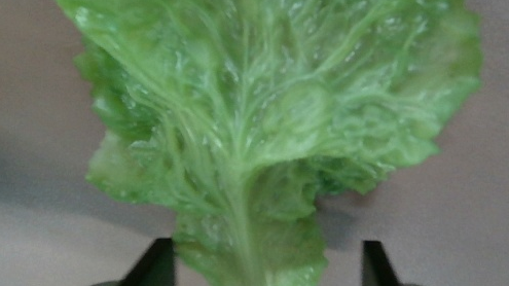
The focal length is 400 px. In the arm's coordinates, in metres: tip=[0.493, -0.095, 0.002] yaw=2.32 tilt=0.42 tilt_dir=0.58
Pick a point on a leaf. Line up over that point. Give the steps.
Leaf: pixel (254, 88)
Where the gripper would land: (271, 255)
Offset right in the image ≈ 0.000 m
Offset up in the image ≈ 0.086 m
Image right, in the arm's axes = (cos(yaw), sin(yaw)) = (cos(2.32), sin(2.32)) = (-0.681, 0.732)
Image up, in the arm's axes = (-sin(yaw), cos(yaw)) = (-0.732, -0.681)
Move = offset right × image right + offset up × image up = 0.000 × (-0.681, 0.732) + 0.086 × (-0.732, -0.681) = (-0.063, -0.059) m
Target = tip + move = (0.493, -0.095) + (-0.063, -0.059) = (0.430, -0.154) m
Length of the move = √((-0.063)² + (-0.059)²) = 0.086 m
Lined up already (within 0.02 m)? 0.086 ≥ 0.02, so no
